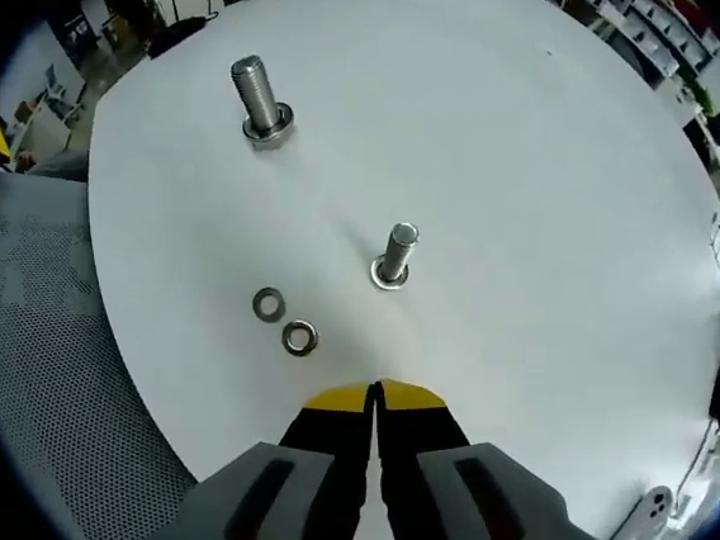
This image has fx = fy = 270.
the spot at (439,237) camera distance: 15 cm
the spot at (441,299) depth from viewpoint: 14 cm
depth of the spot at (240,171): 16 cm
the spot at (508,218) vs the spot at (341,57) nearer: The spot at (508,218)
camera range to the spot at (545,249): 15 cm
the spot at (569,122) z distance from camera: 18 cm
